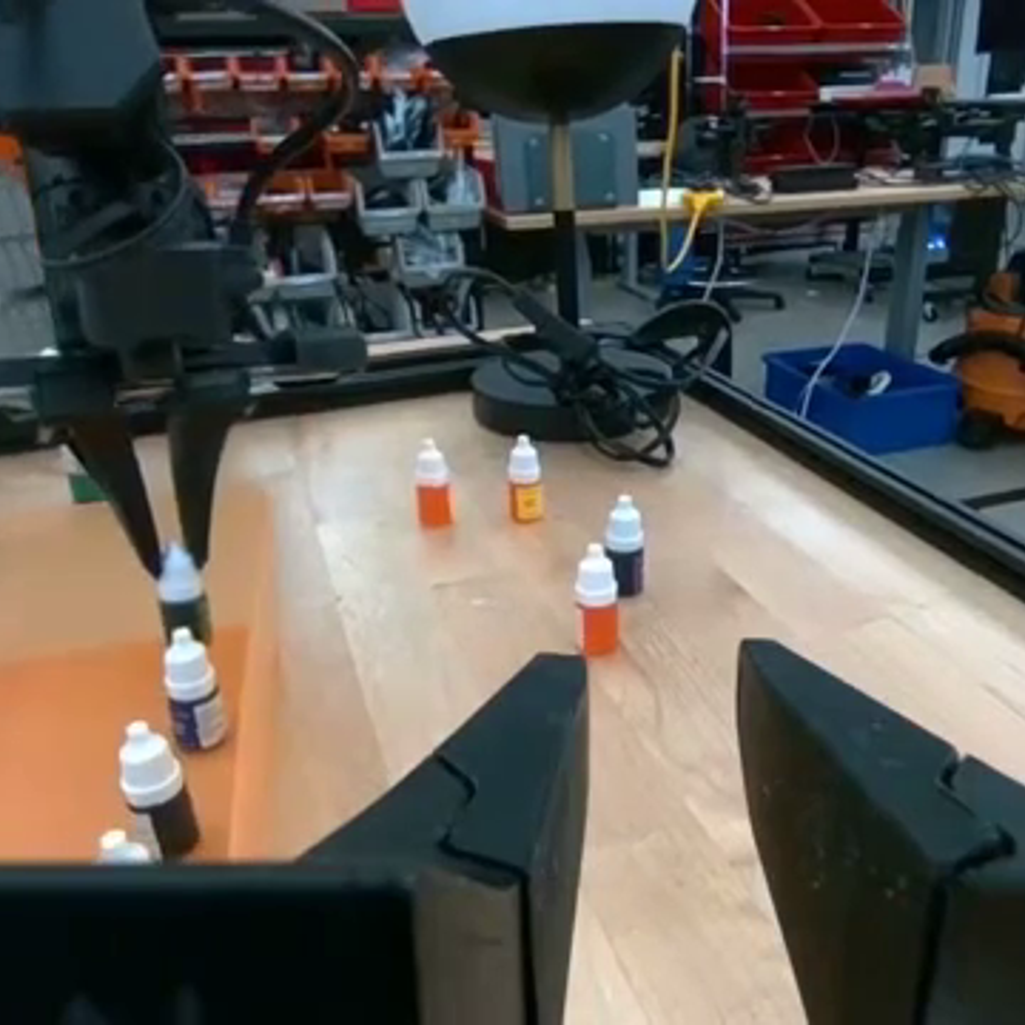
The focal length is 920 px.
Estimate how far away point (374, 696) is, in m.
0.38
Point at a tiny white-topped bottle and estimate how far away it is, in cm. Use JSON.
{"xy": [200, 716], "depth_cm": 34.5}
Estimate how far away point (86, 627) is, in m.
0.41
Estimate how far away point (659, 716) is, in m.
0.36
